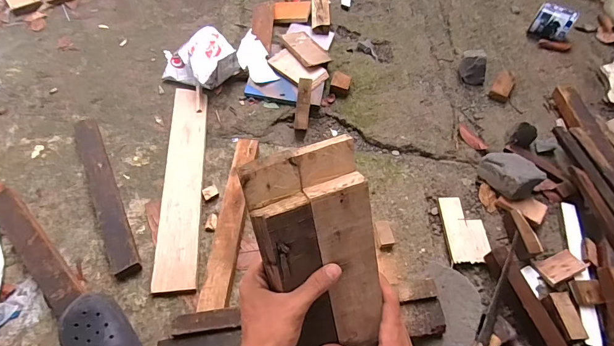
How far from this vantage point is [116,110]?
1131mm

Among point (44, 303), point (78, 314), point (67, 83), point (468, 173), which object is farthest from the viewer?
point (67, 83)

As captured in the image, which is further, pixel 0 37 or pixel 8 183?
pixel 0 37

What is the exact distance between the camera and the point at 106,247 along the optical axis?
87.2 centimetres

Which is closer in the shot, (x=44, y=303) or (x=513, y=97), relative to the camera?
(x=44, y=303)

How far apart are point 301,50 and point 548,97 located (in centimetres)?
83.6

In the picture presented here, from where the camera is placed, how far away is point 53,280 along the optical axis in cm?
79.9

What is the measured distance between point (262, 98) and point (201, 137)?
9.47 inches

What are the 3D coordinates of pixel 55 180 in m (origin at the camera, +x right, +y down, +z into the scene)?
(-0.689, 0.020, 0.989)

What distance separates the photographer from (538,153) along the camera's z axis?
1.115m

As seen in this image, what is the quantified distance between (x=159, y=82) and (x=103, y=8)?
1.677 feet

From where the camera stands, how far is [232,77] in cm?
119.1

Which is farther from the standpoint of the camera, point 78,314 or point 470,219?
point 470,219

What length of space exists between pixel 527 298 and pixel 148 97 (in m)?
1.179

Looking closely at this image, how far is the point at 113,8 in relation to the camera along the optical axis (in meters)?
1.404

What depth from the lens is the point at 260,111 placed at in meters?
1.147

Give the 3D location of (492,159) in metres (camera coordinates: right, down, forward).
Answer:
(0.505, -0.037, 0.992)

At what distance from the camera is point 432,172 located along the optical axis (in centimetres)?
104.8

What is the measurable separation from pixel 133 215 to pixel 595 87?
4.923 ft

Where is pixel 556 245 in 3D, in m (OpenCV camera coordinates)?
(0.647, 0.186, 0.954)

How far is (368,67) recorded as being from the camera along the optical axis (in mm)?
1262

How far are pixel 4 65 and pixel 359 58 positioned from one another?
1218mm

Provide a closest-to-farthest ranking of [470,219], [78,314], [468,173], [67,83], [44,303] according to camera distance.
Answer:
[78,314] < [44,303] < [470,219] < [468,173] < [67,83]
